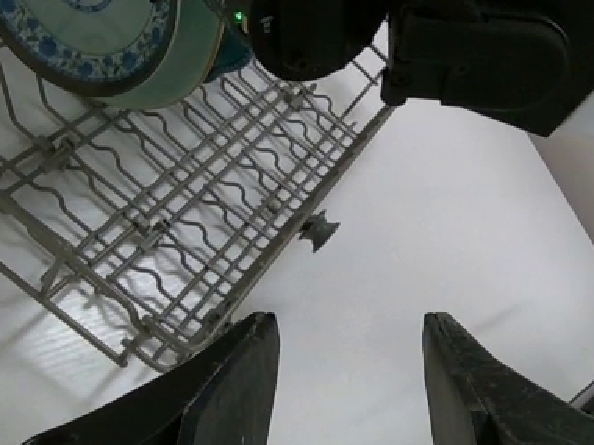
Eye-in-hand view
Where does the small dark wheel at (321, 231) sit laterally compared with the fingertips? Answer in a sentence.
Relative to the jaws, the side-to-side position of the small dark wheel at (321, 231) is 2.9 cm left.

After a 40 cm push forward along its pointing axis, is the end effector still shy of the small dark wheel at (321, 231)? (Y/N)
N

